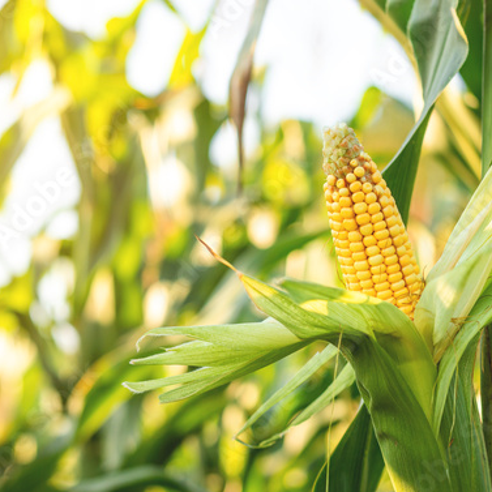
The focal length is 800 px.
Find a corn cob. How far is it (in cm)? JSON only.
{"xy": [367, 225], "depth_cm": 44.0}
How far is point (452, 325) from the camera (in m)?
0.404
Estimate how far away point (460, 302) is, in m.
0.400
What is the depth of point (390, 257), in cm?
44.0
